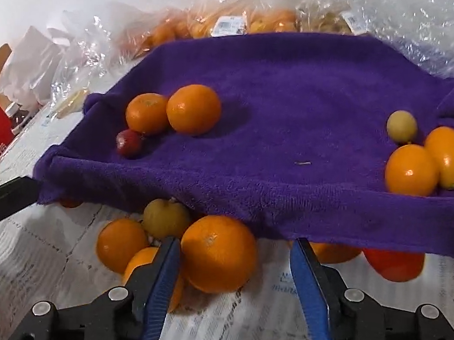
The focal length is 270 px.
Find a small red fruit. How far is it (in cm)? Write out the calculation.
Position in the image: (129, 141)
Endpoints: (122, 156), (134, 131)
Apparent span = √((134 − 122)² + (156 − 131)²) = 28 px
True span ≈ 2.2 cm
Depth = focal length × true span ÷ apparent span = 270 × 2.2 ÷ 28 = 21.2 cm
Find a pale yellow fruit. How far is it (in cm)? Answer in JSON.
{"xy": [400, 126], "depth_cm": 15.4}
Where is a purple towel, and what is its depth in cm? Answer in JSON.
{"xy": [293, 88], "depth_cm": 23.3}
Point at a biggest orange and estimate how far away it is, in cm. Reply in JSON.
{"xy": [218, 252], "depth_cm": 11.8}
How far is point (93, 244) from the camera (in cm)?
16.5
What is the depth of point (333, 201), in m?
0.113
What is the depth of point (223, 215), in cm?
13.6
